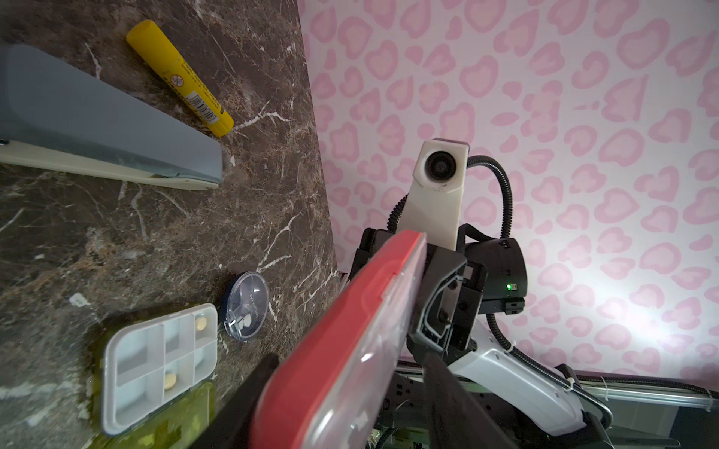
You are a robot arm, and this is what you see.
### Work out how far the point at <419, 213> is from the point at <182, 179>. Answer in meters. No need to be exact. Format: JSON
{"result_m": 0.19}

### Could you estimate how far the point at <182, 179> is from the camera in meters? No need to be exact. Format: JSON
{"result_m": 0.21}

### Please tell me the depth of the point at <197, 83> as seen from the camera. Answer in meters. No need to be exact. Format: JSON
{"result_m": 0.23}

